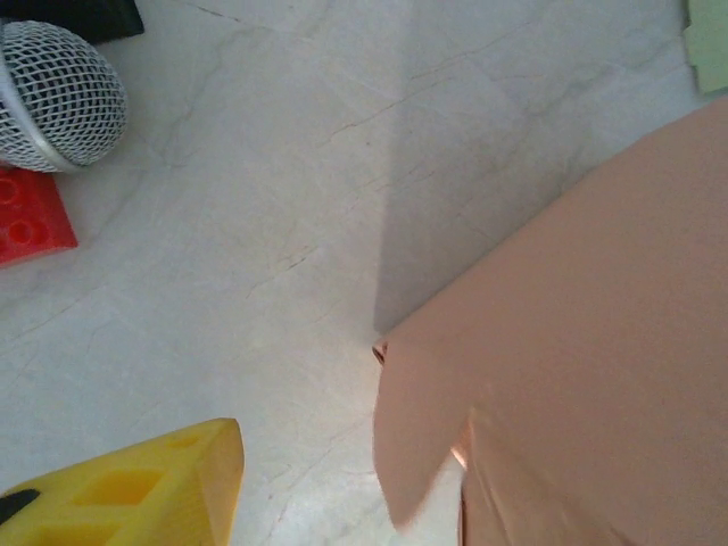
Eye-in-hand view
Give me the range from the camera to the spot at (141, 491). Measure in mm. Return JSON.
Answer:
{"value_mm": 72}
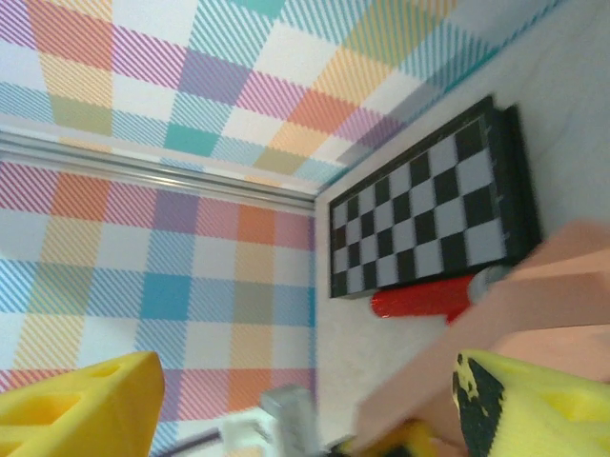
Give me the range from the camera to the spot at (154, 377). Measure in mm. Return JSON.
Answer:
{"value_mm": 90}
